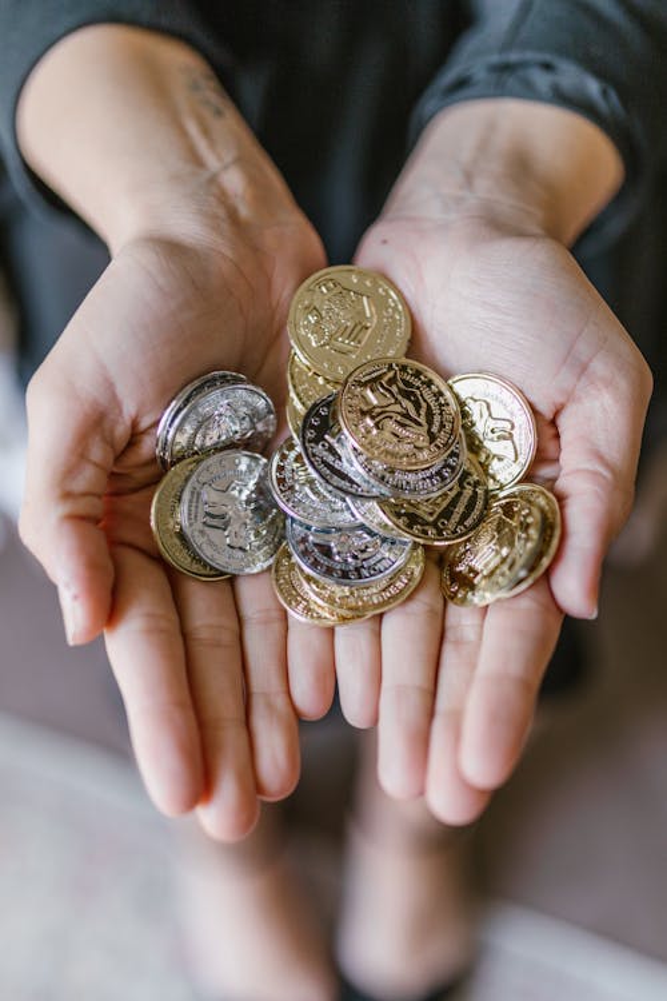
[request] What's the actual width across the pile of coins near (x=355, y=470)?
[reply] 114 mm
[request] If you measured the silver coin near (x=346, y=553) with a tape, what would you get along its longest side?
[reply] 35 mm
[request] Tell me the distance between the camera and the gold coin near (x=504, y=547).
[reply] 399 mm
